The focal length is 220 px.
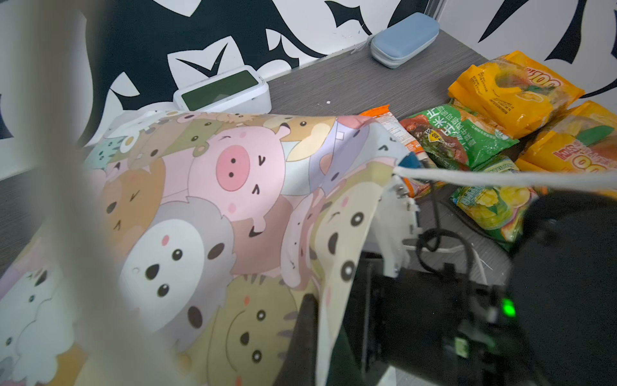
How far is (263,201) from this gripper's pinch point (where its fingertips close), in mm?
74

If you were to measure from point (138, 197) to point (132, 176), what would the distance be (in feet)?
0.088

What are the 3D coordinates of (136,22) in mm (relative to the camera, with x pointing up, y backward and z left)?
(206, -293, 245)

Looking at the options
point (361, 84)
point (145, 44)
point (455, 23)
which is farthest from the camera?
point (455, 23)

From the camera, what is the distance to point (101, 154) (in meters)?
0.215

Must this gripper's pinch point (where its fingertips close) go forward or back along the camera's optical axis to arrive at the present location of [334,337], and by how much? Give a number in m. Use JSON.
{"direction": "back", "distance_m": 0.025}

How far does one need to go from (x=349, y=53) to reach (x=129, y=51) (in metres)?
0.393

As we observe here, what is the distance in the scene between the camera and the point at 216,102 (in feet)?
1.044

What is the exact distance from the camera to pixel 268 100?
0.359 m

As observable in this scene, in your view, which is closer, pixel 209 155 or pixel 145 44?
pixel 209 155

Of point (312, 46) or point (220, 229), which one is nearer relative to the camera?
point (220, 229)

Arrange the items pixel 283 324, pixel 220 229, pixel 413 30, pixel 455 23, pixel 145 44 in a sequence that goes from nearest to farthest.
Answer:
pixel 283 324 < pixel 220 229 < pixel 145 44 < pixel 413 30 < pixel 455 23

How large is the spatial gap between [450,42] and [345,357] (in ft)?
2.171

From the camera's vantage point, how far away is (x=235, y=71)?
35.9 cm

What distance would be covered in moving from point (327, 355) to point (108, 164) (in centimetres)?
25.2

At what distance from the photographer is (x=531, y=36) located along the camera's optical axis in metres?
0.464

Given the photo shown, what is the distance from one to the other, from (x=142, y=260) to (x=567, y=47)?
2.456 feet

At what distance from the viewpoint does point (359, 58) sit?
46.9cm

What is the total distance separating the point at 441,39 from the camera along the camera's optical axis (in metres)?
0.521

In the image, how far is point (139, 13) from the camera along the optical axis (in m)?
0.289

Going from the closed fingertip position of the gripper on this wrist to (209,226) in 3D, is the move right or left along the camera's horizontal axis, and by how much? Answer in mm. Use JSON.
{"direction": "left", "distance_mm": 71}

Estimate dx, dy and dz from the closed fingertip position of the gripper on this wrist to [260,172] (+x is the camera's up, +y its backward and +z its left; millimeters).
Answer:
(59, -59, 38)

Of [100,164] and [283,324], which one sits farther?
[100,164]

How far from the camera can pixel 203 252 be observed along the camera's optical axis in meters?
0.140

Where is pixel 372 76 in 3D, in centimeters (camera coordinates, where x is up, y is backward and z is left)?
(20.6, -44.1, -11.6)

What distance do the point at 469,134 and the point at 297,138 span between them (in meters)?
0.307

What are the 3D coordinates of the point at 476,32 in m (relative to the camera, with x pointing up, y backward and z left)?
(0.358, -0.541, -0.404)
